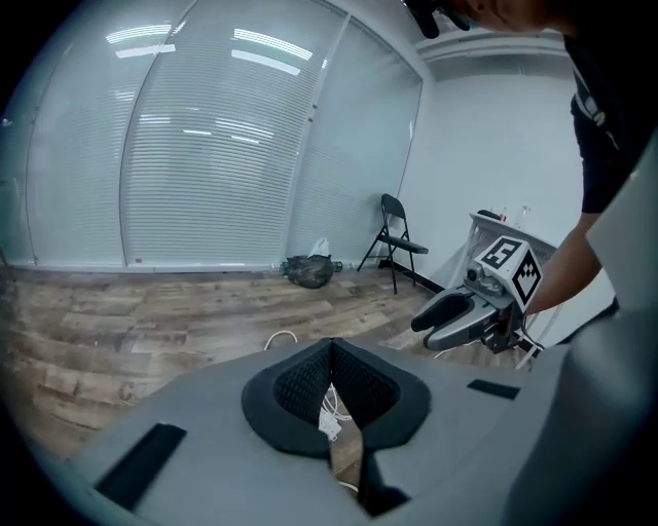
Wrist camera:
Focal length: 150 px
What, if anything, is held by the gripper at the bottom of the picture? Nothing
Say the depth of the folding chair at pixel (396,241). around 1229 mm
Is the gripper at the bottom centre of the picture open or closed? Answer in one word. Closed
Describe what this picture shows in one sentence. A wide-angle view past a grey and black gripper shows a room with a wood-look floor, glass panels with blinds, a black folding chair, a dark bag on the floor, and a person on the right with another gripper that has black-and-white markers on it.
